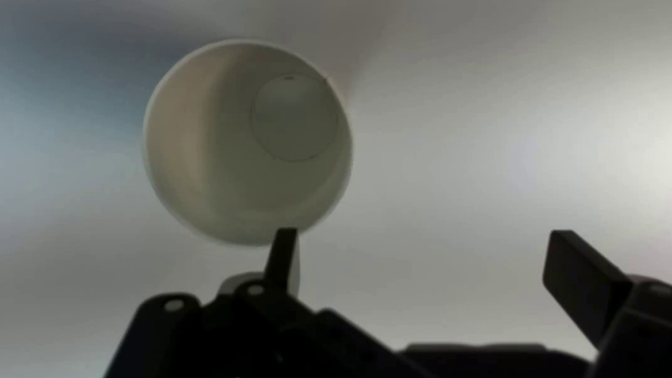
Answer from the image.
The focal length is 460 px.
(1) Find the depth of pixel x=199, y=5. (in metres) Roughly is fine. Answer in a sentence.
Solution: The z-distance from the camera to pixel x=199, y=5 is 0.30 metres.
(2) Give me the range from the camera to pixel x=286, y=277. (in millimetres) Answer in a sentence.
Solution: The distance between the lens and pixel x=286, y=277 is 126 millimetres.
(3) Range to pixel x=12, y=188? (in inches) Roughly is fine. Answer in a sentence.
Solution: The camera is separated from pixel x=12, y=188 by 14 inches.
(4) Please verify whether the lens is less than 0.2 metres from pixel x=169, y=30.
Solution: nope
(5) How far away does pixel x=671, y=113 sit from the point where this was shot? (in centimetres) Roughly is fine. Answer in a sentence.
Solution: Pixel x=671, y=113 is at a depth of 30 centimetres.
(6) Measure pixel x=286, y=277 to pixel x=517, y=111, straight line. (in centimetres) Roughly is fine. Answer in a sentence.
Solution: Measured point to point, pixel x=286, y=277 and pixel x=517, y=111 are 24 centimetres apart.
